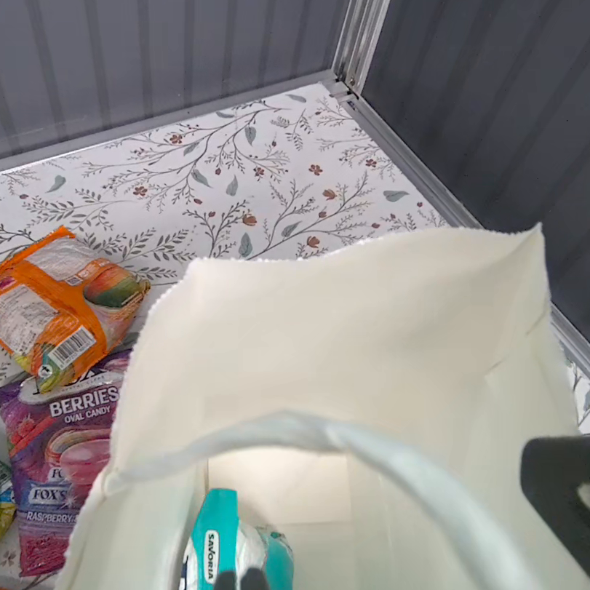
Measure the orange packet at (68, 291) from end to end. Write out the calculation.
Real span ~ 11.2 cm
Edge pixels: (9, 352), (102, 257)
Span in pixels = sqrt((102 - 9)**2 + (352 - 257)**2) = 133 px
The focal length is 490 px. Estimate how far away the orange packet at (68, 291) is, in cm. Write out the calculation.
Depth = focal length * real span / span in pixels = 490 * 11.2 / 133 = 41.3 cm
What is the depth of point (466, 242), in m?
0.132
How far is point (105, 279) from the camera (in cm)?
44.1
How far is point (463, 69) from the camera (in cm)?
58.7
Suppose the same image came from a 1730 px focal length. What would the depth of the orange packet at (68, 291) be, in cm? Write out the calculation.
Depth = focal length * real span / span in pixels = 1730 * 11.2 / 133 = 145.7 cm
